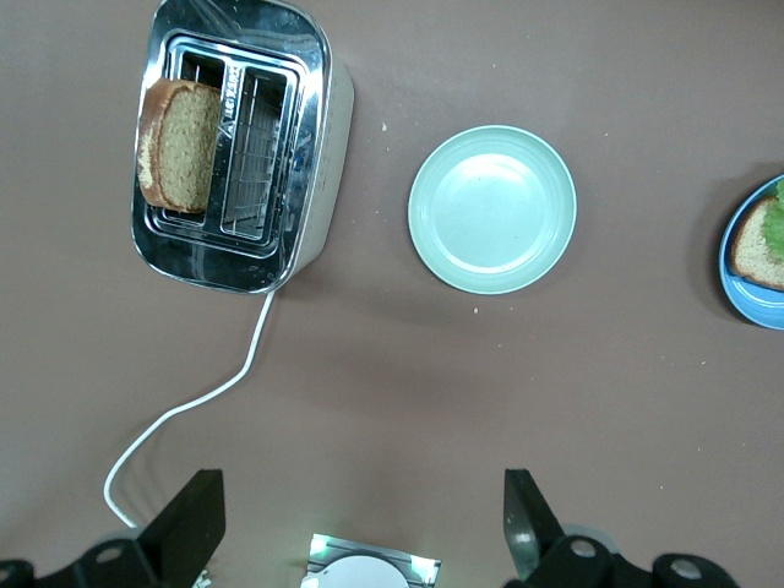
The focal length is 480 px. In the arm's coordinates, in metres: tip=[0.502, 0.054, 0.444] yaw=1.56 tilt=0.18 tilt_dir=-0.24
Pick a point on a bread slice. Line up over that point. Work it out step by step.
Bread slice: pixel (180, 109)
Where the gripper would land: (402, 253)
Offset right in the image ≈ -0.165 m
Offset up in the image ≈ 0.151 m
Image right, in the arm's axes = (cos(yaw), sin(yaw)) = (cos(1.56), sin(1.56)) = (0.011, 1.000)
Image up, in the arm's axes = (-sin(yaw), cos(yaw)) = (-1.000, 0.011)
Move = offset right * image right + offset up * image up = -0.165 * (0.011, 1.000) + 0.151 * (-1.000, 0.011) = (-0.153, -0.163) m
Goal = tip + move = (0.502, 0.054) + (-0.153, -0.163) = (0.349, -0.109) m
Length of the move = sqrt((-0.153)^2 + (-0.163)^2) = 0.224 m
Already lined up (within 0.02 m)? 0.224 >= 0.02, so no
